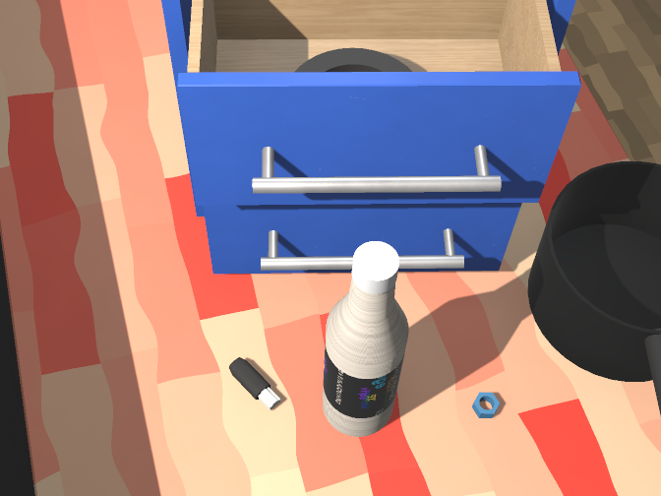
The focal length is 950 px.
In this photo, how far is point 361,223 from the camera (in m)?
0.791

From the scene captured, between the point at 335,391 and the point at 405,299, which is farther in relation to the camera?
the point at 405,299

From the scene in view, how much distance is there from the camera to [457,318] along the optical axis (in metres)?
0.852

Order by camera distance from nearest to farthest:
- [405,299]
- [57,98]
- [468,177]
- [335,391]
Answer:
[468,177]
[335,391]
[405,299]
[57,98]

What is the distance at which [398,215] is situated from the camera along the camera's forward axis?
2.563 feet

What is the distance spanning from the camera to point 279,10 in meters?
0.774

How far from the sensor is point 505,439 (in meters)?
0.792

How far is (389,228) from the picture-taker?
798mm

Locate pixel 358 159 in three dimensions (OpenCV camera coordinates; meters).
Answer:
(0.020, -0.062, 0.670)

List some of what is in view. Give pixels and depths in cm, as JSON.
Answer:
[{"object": "pot", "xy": [645, 278], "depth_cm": 87.5}, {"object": "nut", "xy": [488, 399], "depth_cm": 80.5}, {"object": "plug", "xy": [254, 382], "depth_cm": 79.8}, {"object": "bottle", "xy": [365, 344], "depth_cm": 66.1}]

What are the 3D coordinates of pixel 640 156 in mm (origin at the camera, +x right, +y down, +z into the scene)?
(668, -196, 2048)

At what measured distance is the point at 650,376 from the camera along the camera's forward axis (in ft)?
2.672

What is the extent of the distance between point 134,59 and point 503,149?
0.492 meters

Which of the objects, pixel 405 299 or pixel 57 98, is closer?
pixel 405 299

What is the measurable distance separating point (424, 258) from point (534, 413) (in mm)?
164

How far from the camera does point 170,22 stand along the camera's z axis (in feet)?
2.266

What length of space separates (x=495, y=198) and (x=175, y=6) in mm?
273

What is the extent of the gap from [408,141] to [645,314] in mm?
333
